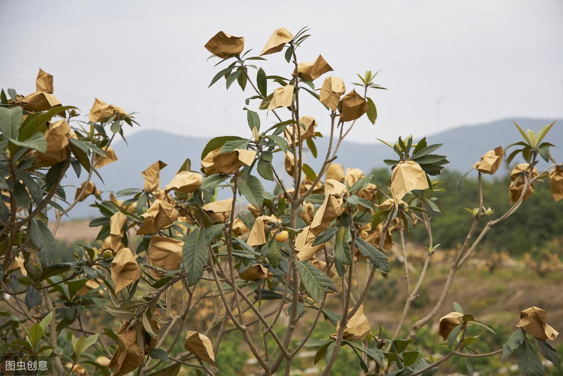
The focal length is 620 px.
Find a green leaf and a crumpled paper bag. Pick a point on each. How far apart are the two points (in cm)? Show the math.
Green leaf: pixel (194, 255), depth: about 208.9 cm
Crumpled paper bag: pixel (329, 206), depth: about 201.7 cm
Difference across the image: about 47.8 cm
Depth difference = 208.9 - 201.7 = 7.2 cm
Straight-line distance = sqrt(difference across the image^2 + depth difference^2) = sqrt(47.8^2 + 7.2^2) = 48.3 cm
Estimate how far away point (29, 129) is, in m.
1.965
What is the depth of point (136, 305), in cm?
221.0
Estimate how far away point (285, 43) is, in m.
2.501
